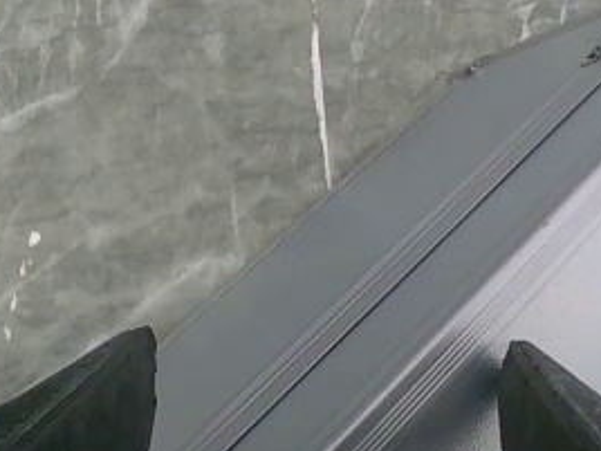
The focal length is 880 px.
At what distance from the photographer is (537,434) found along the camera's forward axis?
116 mm

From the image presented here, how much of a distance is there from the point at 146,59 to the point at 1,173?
0.059 meters

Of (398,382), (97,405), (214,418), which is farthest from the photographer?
(214,418)

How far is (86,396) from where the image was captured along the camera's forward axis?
114mm

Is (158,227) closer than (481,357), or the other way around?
(481,357)

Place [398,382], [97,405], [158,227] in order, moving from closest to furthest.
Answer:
[97,405] → [398,382] → [158,227]

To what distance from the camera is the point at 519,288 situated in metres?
0.152

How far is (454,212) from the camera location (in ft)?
0.598

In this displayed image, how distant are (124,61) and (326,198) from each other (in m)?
0.082

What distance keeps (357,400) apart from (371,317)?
0.026m

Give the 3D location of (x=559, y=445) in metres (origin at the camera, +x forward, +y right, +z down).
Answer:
(0.102, 0.031, 0.026)

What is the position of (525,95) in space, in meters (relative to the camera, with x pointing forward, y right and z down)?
(0.227, 0.059, -0.034)

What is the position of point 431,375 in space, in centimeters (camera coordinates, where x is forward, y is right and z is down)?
(14.4, 2.2, 2.5)

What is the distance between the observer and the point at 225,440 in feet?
0.526

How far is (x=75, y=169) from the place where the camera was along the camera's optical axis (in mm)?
282

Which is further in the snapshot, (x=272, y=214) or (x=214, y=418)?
(x=272, y=214)

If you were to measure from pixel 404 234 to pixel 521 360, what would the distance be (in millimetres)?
61

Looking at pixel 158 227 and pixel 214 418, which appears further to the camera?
pixel 158 227

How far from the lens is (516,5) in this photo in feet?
1.151

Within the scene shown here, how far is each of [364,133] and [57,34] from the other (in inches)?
4.32

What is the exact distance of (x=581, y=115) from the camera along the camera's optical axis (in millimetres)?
183

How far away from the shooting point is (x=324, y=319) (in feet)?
0.589

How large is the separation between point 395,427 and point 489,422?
0.062ft
